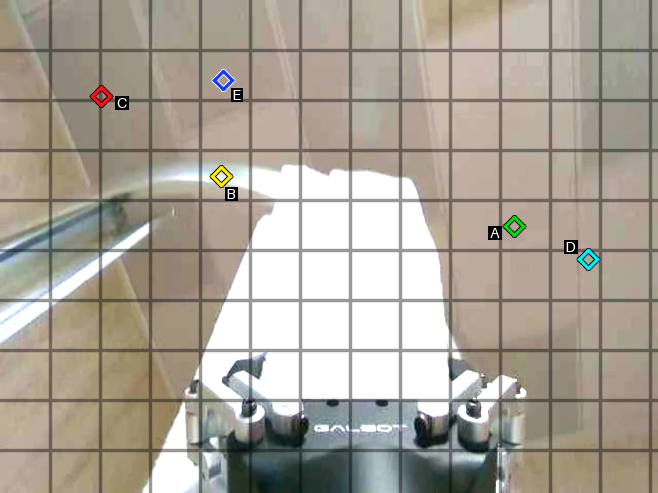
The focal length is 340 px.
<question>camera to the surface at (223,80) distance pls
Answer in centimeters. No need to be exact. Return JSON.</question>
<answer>{"answer_cm": 78}</answer>
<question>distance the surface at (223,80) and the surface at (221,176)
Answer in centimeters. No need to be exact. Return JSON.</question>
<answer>{"answer_cm": 39}</answer>
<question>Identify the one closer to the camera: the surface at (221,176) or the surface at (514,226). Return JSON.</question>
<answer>{"answer": "surface at (221,176)"}</answer>
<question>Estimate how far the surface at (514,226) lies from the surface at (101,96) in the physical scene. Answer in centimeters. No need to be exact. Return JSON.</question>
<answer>{"answer_cm": 104}</answer>
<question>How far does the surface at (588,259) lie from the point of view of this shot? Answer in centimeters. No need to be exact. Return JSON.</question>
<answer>{"answer_cm": 82}</answer>
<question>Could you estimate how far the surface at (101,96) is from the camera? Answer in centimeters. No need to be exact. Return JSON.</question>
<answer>{"answer_cm": 82}</answer>
